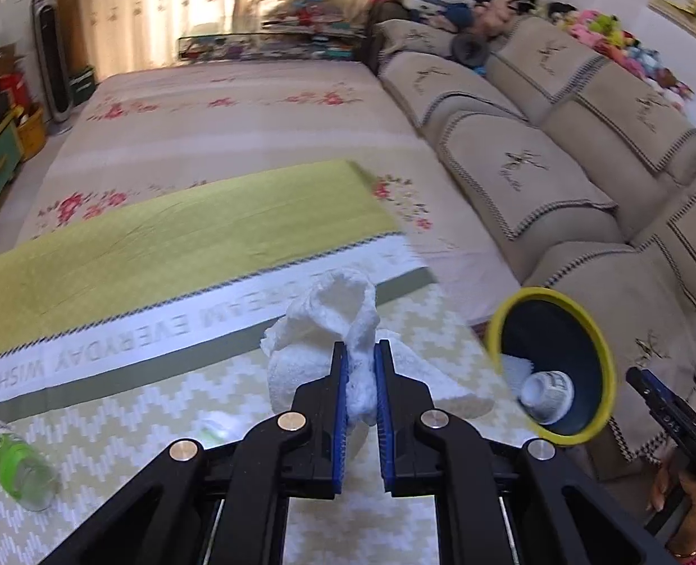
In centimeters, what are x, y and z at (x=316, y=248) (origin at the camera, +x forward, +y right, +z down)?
(35.1, -3.2, -3.4)

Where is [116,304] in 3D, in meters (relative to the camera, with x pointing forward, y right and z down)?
(0.272, -0.217, 0.022)

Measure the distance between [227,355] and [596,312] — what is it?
3.083ft

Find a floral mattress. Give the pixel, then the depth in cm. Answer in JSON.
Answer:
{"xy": [246, 125], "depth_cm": 135.8}

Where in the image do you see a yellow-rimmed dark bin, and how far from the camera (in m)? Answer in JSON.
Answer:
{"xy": [556, 364], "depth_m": 0.500}

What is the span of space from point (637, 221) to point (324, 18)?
2.312 meters

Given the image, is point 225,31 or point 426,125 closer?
point 426,125

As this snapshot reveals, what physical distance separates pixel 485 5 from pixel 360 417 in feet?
8.335

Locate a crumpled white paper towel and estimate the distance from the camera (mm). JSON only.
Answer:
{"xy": [328, 319], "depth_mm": 133}

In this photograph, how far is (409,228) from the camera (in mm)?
1155

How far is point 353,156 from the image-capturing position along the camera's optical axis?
1344mm

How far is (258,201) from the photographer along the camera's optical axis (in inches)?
13.95

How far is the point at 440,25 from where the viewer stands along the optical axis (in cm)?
161.1

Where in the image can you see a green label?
(16, 456)

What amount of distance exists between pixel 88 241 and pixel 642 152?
170.6 cm

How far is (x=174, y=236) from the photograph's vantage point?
0.314m

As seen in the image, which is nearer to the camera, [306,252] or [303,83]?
[306,252]

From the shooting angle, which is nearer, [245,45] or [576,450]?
[576,450]

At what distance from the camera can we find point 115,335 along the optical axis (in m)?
0.257

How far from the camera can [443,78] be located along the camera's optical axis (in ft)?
4.594

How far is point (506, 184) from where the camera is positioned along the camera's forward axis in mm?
1064

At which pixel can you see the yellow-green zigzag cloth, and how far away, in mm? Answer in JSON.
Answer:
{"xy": [122, 405], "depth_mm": 228}
